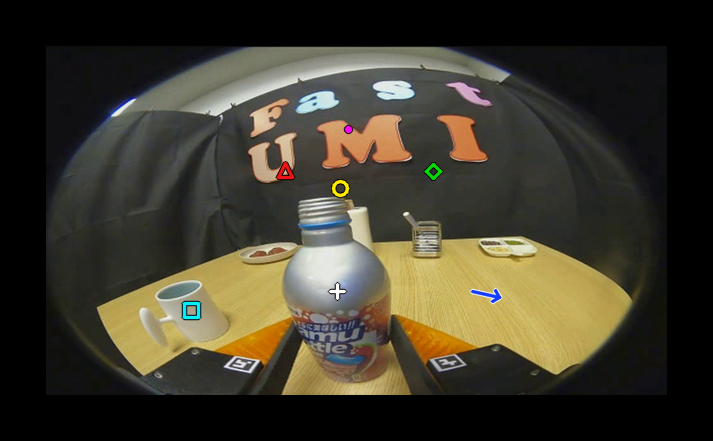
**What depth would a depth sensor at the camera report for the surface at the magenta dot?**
I'd say 81.9 cm.

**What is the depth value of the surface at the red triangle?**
It's roughly 92.8 cm from the lens.

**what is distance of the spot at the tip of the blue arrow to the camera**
Looks like 23.5 cm.

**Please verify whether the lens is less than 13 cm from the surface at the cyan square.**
no

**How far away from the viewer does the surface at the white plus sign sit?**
Looks like 9.7 cm.

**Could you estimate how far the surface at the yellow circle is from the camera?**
Close to 87.6 cm.

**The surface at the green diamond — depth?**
About 76.9 cm.

